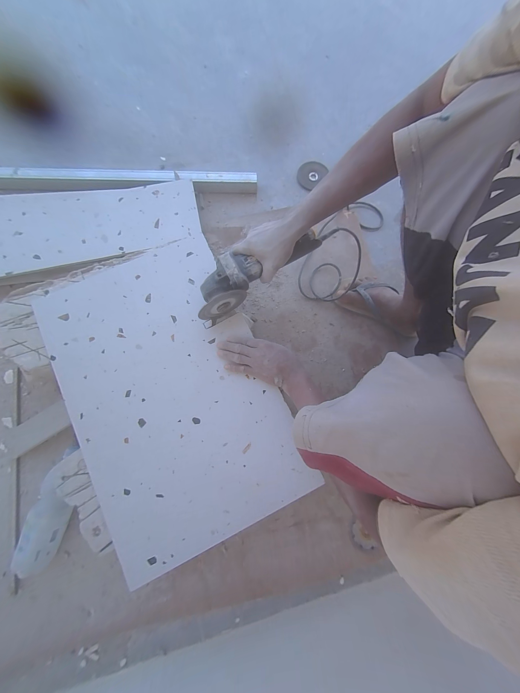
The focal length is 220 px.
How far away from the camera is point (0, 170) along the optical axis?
0.602m

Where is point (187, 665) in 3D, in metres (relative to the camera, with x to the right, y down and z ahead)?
(-0.141, 0.622, 0.428)

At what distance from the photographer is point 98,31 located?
2.469ft

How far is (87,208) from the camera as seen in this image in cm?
57.3

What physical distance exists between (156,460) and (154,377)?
0.158 metres

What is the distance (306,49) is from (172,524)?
1.478 meters

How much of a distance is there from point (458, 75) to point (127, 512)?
758 mm

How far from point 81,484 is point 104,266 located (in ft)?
1.480

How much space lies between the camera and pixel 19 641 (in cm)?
46.5

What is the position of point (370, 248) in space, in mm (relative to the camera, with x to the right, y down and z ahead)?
(323, -287, 638)

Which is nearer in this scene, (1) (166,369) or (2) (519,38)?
(2) (519,38)

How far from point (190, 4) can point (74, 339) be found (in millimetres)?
1217

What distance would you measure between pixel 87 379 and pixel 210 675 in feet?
1.929

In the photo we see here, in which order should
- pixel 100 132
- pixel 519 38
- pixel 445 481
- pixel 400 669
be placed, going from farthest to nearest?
pixel 100 132
pixel 400 669
pixel 519 38
pixel 445 481

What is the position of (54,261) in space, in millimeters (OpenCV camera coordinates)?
(-506, -208, 540)

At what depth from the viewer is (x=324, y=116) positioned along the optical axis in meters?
0.702

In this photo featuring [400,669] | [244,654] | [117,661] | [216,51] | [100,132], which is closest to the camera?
[400,669]

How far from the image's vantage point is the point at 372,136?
31.6 centimetres

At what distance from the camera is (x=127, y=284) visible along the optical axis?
0.479 m

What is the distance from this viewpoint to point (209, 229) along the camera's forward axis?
62.4cm

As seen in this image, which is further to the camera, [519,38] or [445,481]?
[519,38]

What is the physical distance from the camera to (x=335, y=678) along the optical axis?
13.22 inches

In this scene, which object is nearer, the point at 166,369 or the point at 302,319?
the point at 166,369
